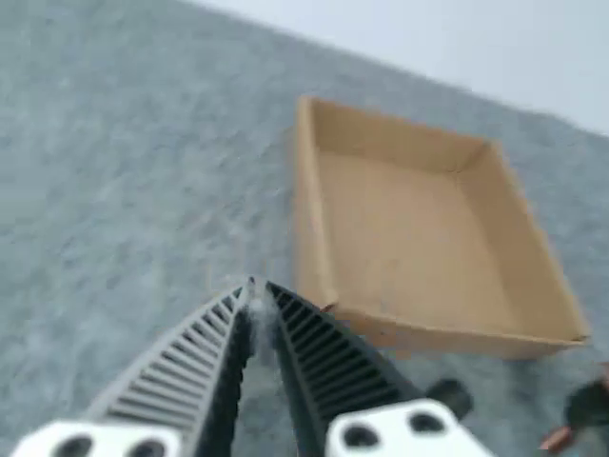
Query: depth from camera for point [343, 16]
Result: Around 42.5 cm.
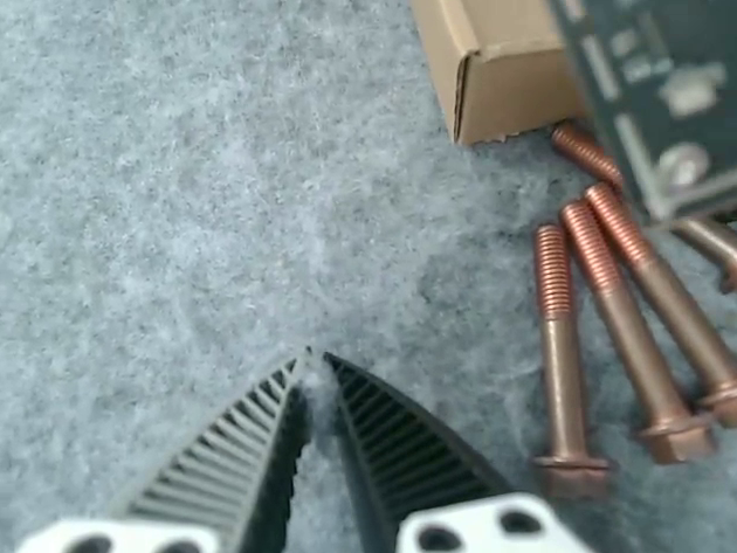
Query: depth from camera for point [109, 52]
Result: Around 19.1 cm.
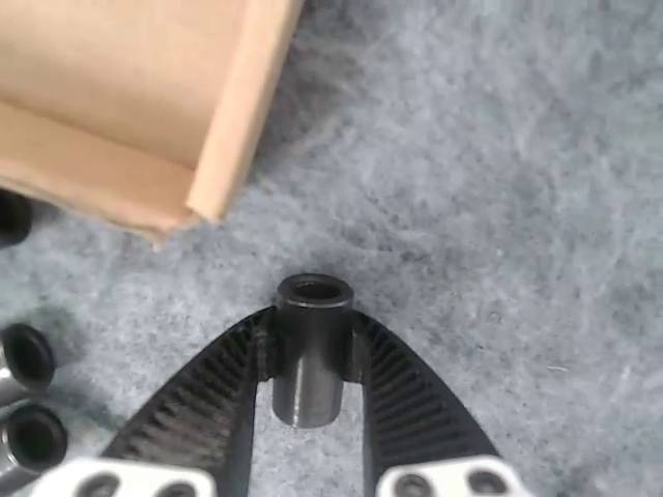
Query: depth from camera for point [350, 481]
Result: Around 13.6 cm.
